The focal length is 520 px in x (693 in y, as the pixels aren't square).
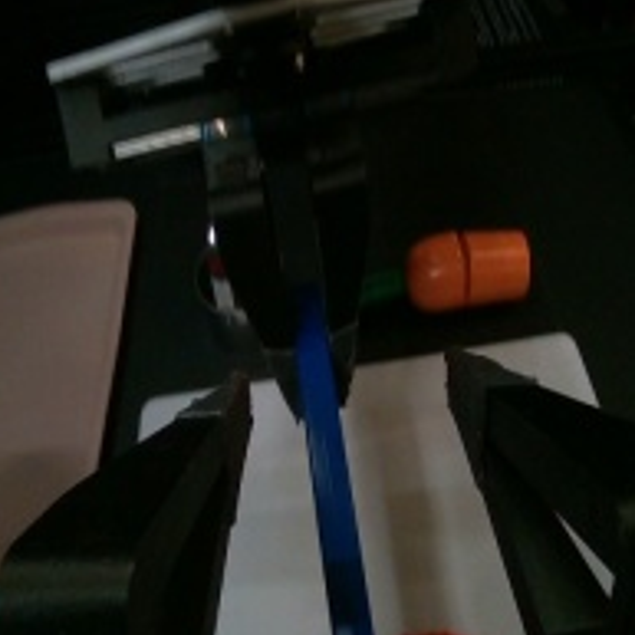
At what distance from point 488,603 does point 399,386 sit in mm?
106

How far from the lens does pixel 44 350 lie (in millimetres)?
370

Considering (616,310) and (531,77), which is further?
(531,77)

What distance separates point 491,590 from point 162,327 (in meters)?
0.250

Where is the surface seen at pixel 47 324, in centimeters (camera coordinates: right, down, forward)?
(-19.5, 0.3, 38.1)

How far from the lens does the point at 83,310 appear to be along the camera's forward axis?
1.259ft

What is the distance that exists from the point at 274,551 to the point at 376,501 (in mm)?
60

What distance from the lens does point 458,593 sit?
262 millimetres

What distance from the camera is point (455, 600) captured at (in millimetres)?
261

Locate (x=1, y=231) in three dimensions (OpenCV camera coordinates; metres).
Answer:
(-0.255, -0.052, 0.423)

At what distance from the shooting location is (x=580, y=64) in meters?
0.465

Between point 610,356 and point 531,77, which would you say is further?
point 531,77

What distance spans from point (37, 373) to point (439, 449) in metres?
0.272

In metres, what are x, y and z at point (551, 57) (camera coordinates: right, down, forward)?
(0.217, -0.181, 0.464)

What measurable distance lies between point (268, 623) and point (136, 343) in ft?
0.582

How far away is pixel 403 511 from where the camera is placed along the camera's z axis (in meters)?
0.287

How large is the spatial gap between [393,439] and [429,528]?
0.045 meters

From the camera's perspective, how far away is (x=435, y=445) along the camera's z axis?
0.302 metres

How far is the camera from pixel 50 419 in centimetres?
34.3

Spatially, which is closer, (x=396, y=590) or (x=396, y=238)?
(x=396, y=590)

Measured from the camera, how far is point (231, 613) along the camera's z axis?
27.1cm
